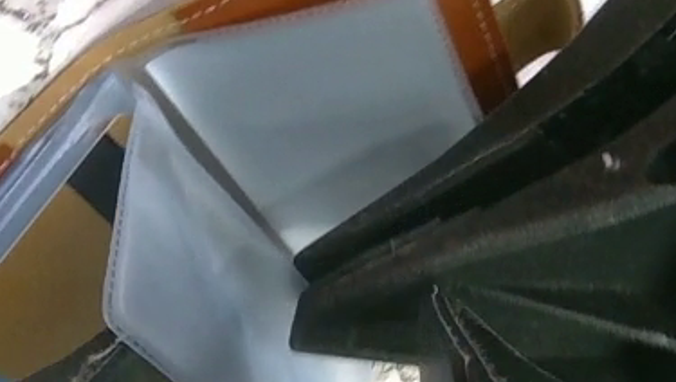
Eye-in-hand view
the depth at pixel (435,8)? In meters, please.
0.156m
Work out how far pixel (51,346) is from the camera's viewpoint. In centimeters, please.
15.2cm
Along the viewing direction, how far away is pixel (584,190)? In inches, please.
5.3in
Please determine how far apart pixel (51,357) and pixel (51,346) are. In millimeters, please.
2mm
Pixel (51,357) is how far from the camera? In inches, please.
6.0in
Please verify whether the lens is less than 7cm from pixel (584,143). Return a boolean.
false
